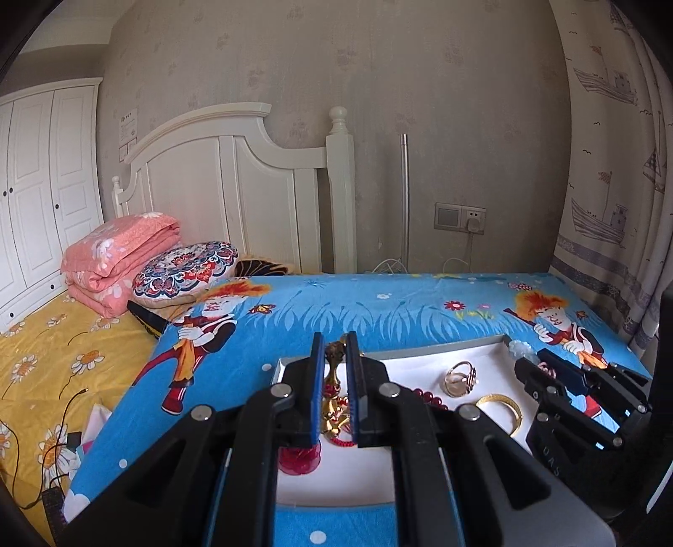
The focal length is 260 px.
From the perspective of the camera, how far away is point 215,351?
33.7cm

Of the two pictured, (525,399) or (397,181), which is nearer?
(525,399)

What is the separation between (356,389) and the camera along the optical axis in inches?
3.05

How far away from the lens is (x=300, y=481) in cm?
17.1

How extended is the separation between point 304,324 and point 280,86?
85.4 centimetres

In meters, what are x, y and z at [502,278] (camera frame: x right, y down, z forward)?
(0.375, 0.003, 0.498)

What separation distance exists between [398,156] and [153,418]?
87.1 centimetres

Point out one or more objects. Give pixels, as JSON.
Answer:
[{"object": "gold link bracelet", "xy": [333, 381]}, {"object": "pale jade", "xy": [520, 348]}, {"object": "gold bangle", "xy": [503, 410]}, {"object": "bed", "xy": [50, 348]}]

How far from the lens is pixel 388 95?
0.669m

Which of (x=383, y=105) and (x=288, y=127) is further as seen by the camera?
(x=288, y=127)

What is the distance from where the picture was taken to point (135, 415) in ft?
0.705

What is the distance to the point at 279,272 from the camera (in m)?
0.827

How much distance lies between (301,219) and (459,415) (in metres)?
0.869

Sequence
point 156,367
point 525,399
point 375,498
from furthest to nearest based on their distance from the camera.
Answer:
point 156,367, point 525,399, point 375,498

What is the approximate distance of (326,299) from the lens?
1.490ft

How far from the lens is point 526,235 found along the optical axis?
0.705m

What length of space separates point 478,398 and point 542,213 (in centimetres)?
76.9

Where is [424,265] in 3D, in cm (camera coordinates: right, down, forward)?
(30.6, -4.0, 86.4)
